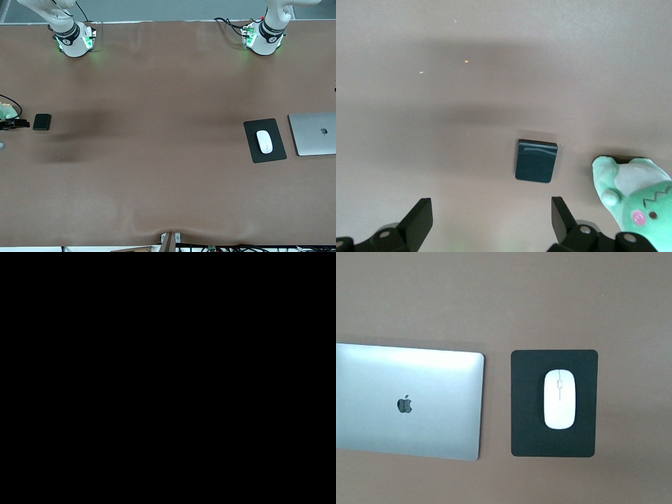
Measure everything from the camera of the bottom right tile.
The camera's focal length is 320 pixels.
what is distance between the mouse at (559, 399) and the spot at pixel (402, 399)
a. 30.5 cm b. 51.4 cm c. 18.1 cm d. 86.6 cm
a
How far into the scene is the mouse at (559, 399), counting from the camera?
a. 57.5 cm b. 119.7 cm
a
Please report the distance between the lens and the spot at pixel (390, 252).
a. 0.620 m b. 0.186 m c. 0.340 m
a
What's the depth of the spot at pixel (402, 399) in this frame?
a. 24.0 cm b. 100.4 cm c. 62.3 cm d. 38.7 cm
c
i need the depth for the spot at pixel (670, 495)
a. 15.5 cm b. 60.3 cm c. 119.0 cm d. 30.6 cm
b
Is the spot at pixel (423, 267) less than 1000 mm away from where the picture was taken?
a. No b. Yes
b
